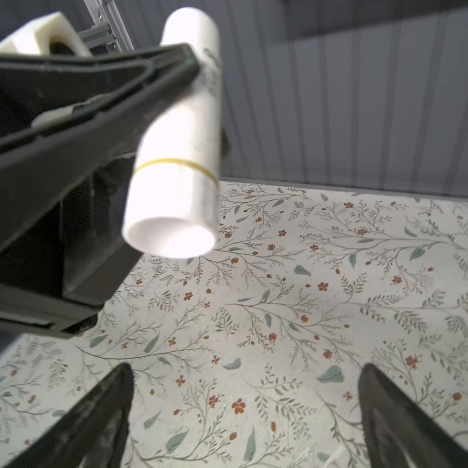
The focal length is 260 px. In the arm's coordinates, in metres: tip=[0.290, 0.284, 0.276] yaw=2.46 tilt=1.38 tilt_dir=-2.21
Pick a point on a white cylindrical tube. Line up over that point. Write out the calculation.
White cylindrical tube: at (177, 162)
Where the gripper would land: below the picture
Error right in the picture ≈ 0.000 m
Error up in the picture ≈ 0.019 m
Picture right, in the arm's axes = (cos(yaw), sin(yaw)) = (cos(2.46), sin(2.46)) = (-0.777, 0.630)
Picture up, in the arm's axes = (-sin(yaw), cos(yaw)) = (-0.630, -0.777)
Move = error right × picture right + error up × picture up = 0.000 × (-0.777, 0.630) + 0.019 × (-0.630, -0.777) = (-0.012, -0.015) m
New position = tip + move = (0.290, 0.284) + (-0.012, -0.015) = (0.278, 0.269) m
Length of the move = √((-0.012)² + (-0.015)²) = 0.019 m
Lined up before the move (within 0.02 m)? 0.019 < 0.02, so yes
